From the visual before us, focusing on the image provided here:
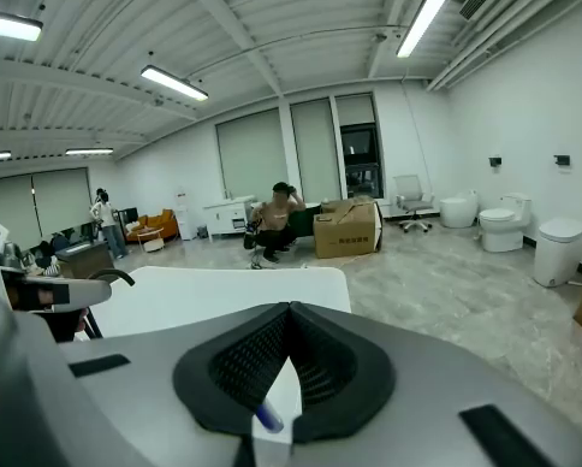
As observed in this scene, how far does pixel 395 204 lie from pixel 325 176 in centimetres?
149.2

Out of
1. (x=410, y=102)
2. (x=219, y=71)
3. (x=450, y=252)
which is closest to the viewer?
(x=450, y=252)

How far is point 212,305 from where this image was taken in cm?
104.9

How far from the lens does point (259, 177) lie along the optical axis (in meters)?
3.802

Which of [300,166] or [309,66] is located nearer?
[309,66]

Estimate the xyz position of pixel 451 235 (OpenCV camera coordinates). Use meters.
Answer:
(2.383, 0.064, 2.194)

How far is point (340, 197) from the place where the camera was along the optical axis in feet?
11.696

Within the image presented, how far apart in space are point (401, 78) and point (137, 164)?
7.020 meters

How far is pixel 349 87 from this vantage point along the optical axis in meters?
2.814

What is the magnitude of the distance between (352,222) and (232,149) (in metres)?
3.187

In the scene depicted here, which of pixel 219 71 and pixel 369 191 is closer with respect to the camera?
pixel 219 71

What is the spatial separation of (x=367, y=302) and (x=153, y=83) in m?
4.010

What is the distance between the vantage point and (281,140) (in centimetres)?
347.2

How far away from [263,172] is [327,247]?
2364mm

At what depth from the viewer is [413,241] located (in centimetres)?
229.4

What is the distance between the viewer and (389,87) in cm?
260.6

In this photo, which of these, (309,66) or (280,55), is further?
(309,66)

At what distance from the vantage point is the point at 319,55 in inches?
81.80

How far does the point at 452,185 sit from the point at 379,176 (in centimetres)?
150.8

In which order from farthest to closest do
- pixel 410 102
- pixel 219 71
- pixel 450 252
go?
pixel 410 102, pixel 219 71, pixel 450 252

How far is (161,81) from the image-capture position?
1.525 metres

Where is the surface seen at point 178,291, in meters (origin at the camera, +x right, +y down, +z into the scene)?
(-0.748, 0.399, 1.086)

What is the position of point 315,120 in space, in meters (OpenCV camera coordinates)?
(0.497, -2.250, 3.243)
